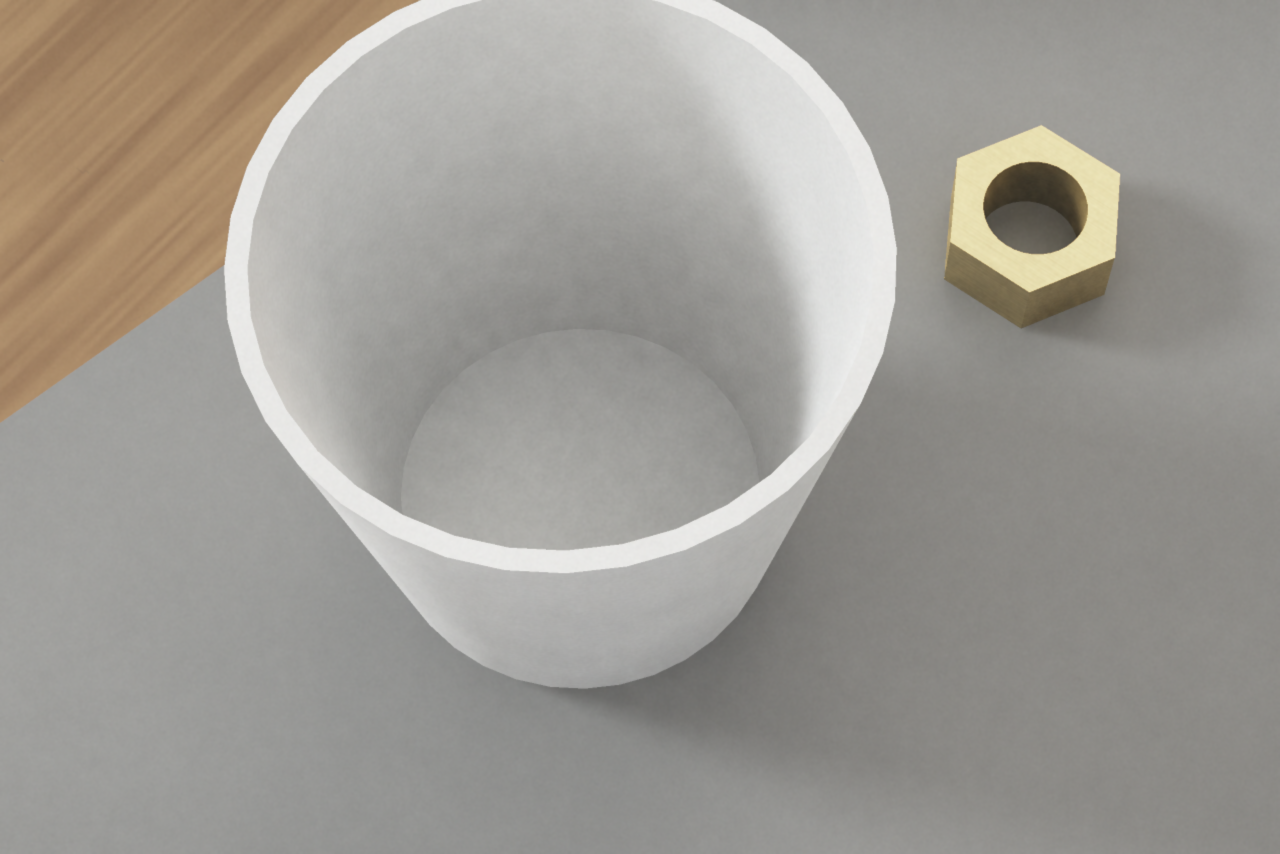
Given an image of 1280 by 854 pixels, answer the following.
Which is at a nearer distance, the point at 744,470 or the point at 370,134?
the point at 370,134

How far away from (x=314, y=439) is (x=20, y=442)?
0.091 meters

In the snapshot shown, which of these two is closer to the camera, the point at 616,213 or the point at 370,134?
the point at 370,134

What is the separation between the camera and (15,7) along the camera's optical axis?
0.517 m

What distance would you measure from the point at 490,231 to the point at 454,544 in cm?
8.6

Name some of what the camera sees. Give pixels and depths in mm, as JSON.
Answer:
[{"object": "cup", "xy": [563, 314], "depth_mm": 483}]

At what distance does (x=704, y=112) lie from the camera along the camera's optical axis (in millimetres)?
432

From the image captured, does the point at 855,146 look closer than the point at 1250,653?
Yes

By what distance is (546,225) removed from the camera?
1.519 feet

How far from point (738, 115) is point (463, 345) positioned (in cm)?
7.2

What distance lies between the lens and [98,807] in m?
0.461

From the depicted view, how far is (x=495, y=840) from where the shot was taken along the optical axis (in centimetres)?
45.8

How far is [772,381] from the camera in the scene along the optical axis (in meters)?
0.461

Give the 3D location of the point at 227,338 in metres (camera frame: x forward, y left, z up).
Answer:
(0.491, 0.066, 0.014)

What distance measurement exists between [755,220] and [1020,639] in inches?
3.12

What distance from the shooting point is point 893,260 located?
1.316 feet

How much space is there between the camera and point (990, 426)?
0.483m

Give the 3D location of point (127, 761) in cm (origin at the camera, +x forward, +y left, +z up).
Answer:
(46.3, 7.7, -5.0)
